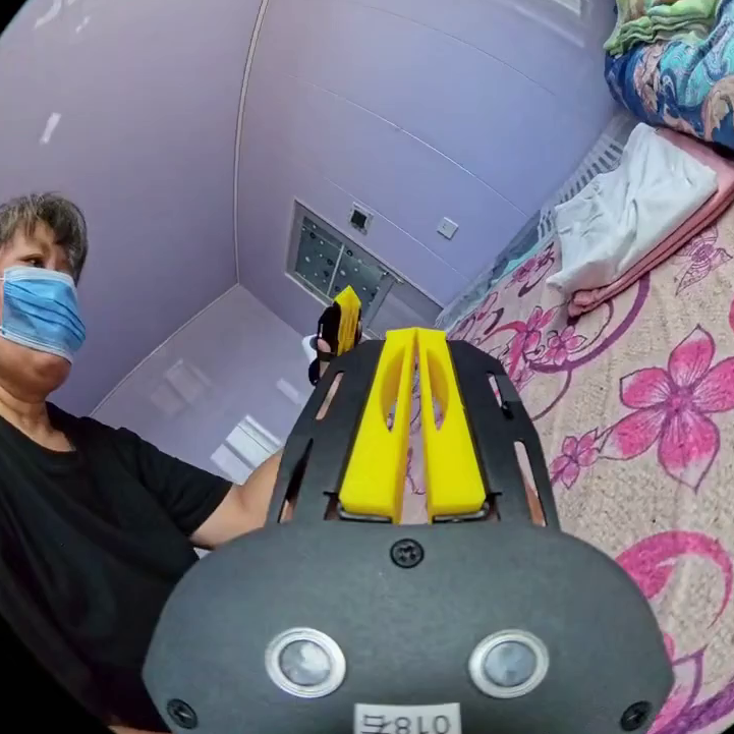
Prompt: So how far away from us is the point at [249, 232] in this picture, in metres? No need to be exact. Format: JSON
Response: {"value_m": 2.58}

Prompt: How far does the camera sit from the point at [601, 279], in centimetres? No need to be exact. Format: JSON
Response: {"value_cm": 26}

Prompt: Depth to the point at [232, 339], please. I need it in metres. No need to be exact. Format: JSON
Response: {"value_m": 3.15}

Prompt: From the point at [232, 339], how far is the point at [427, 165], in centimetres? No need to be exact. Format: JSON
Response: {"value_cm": 276}

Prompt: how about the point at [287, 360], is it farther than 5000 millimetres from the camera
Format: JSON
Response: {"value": false}

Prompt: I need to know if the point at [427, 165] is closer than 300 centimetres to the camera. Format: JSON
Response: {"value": true}

